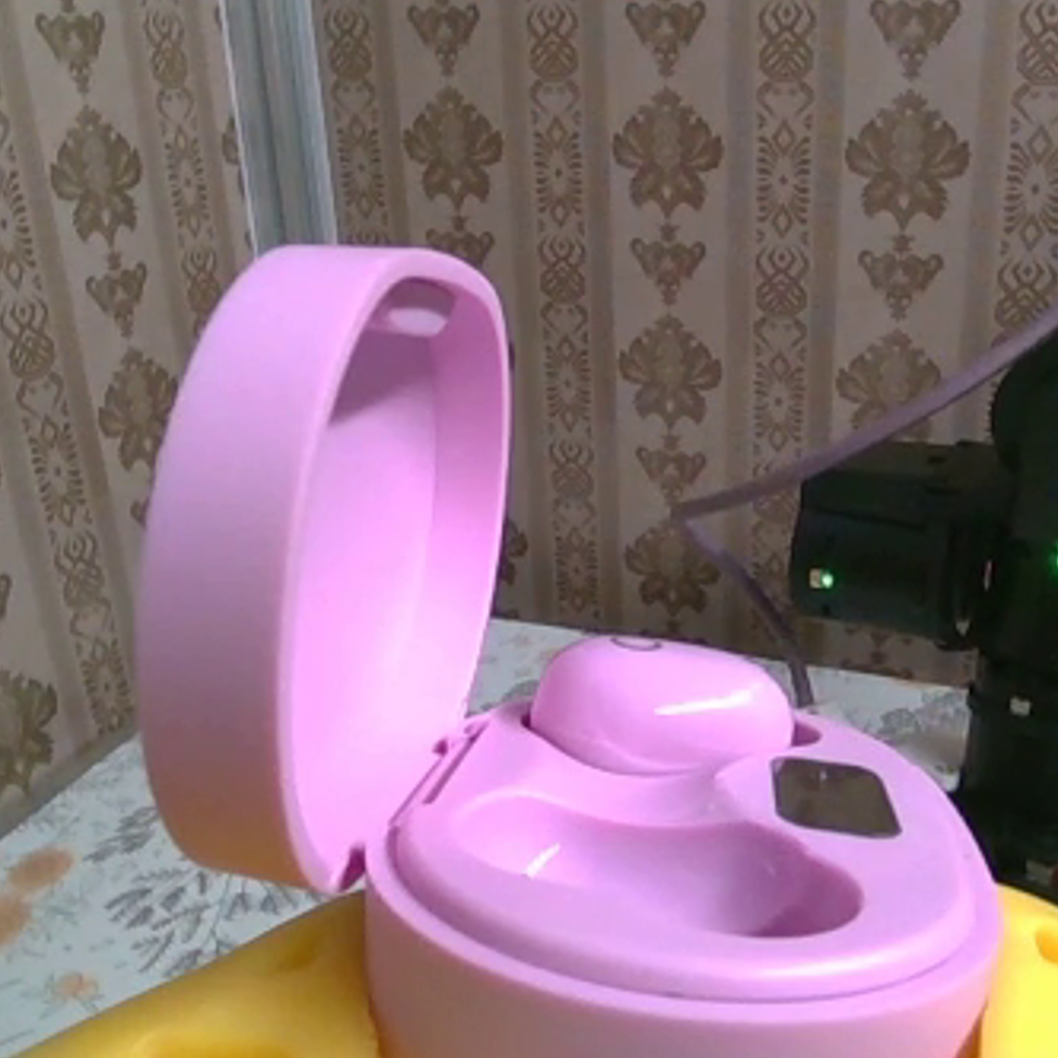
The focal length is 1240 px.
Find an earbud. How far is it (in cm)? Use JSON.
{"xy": [630, 703], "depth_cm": 9.7}
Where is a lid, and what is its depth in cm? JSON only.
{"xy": [271, 446], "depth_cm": 7.6}
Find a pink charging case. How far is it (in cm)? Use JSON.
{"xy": [681, 1050], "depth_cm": 6.7}
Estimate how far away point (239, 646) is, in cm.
7.5
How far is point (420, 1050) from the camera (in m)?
0.075
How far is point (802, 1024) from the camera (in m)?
0.067
